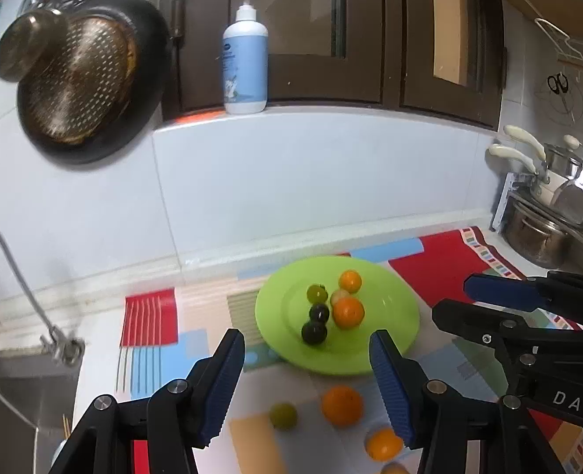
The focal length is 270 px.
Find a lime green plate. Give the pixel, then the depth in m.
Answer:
[347,351], 0.288 m

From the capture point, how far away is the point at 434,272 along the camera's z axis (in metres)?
0.418

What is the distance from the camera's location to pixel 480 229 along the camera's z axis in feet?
1.798

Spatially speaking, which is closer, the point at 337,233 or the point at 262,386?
the point at 262,386

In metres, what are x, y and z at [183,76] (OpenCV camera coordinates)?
(-0.156, -0.233, 0.316)

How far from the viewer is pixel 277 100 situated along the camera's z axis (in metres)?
0.378

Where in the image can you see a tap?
(21, 279)

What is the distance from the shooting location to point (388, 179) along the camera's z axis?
42.5cm

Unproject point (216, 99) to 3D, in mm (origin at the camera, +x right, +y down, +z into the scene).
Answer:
(-110, -202, 347)

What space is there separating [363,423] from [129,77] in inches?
16.92

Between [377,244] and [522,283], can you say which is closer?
[522,283]

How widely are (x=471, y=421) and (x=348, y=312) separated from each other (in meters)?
0.257

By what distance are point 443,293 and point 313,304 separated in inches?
8.59

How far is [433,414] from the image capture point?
2.28 inches

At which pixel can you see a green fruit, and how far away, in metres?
(284,415), 0.207 metres

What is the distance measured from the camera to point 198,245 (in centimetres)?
38.2

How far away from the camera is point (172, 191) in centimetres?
33.2

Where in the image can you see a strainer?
(86,78)

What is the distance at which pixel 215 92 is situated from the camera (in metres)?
0.342

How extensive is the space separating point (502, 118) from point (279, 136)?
0.609m

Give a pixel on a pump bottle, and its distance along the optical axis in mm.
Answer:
[245,56], 279 mm

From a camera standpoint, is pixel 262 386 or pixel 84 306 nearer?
pixel 262 386

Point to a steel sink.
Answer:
(11, 407)
